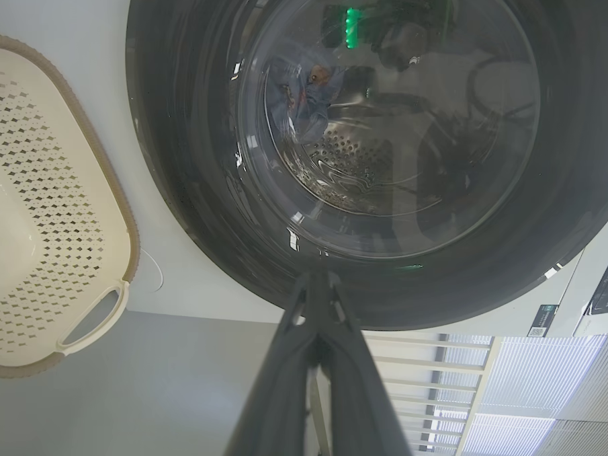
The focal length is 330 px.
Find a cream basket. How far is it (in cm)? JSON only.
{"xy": [18, 239], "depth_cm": 41.1}
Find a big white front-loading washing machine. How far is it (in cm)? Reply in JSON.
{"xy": [463, 157], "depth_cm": 33.8}
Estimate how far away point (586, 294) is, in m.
0.38
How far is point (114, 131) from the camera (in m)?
0.37
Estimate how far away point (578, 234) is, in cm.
29.5
